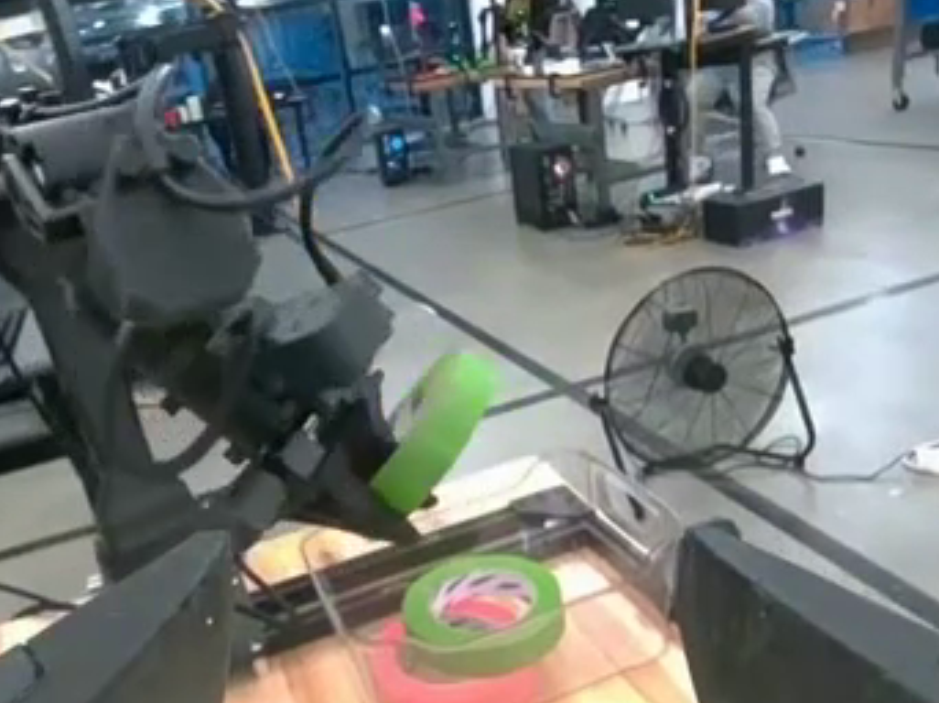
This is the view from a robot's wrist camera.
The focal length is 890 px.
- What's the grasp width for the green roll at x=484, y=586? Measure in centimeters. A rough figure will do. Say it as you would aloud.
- twelve centimetres
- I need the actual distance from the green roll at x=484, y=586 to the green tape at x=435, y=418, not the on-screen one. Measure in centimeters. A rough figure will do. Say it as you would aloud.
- twenty-three centimetres
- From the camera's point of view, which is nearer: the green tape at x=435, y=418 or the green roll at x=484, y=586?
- the green tape
